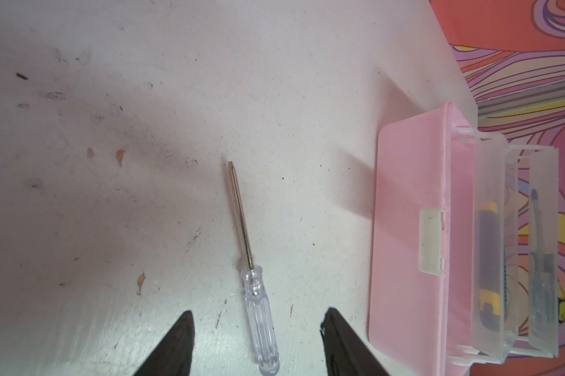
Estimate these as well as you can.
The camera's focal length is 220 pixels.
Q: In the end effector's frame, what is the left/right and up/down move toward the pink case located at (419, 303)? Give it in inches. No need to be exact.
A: right by 6, down by 4
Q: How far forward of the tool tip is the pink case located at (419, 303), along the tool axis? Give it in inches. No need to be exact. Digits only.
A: 3
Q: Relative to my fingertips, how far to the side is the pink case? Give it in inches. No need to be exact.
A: right by 6
